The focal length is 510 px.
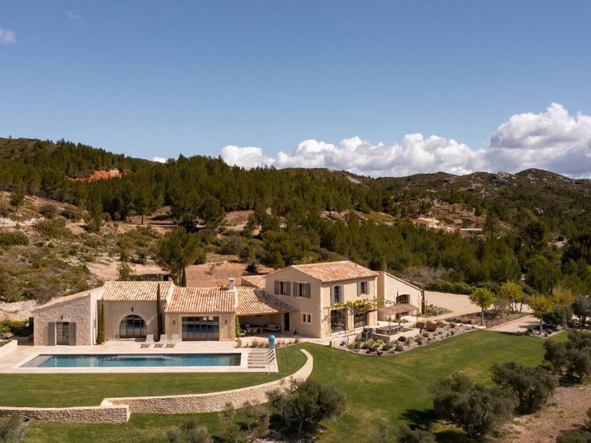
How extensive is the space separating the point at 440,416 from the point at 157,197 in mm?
63152

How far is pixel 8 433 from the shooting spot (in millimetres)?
14535

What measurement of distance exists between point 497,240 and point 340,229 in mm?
19096

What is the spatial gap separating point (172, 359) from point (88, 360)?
13.4ft

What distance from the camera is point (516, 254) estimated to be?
6510 centimetres

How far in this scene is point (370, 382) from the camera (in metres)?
23.0

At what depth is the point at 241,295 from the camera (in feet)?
104

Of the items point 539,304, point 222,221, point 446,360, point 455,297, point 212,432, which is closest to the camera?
point 212,432

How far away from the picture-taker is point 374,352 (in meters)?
27.1

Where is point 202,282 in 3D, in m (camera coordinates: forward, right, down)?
(44.73, -8.20, 5.40)

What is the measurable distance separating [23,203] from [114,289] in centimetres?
4232

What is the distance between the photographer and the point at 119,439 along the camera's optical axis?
16.5 metres

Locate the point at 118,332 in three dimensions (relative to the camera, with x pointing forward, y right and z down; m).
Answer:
(28.25, -9.90, 6.21)

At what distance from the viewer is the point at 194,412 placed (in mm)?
18741

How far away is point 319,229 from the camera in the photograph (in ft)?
206

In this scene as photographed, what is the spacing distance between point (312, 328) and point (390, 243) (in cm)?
3330

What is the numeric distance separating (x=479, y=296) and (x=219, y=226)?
39144 mm

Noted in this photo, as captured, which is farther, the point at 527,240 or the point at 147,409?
the point at 527,240

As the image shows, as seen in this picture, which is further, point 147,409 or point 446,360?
point 446,360

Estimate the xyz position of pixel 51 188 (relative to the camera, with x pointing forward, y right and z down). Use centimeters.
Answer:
(7316, -3560, -476)

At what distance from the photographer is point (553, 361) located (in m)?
25.7

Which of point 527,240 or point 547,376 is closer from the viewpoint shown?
point 547,376

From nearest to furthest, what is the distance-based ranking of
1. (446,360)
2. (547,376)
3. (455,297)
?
(547,376), (446,360), (455,297)
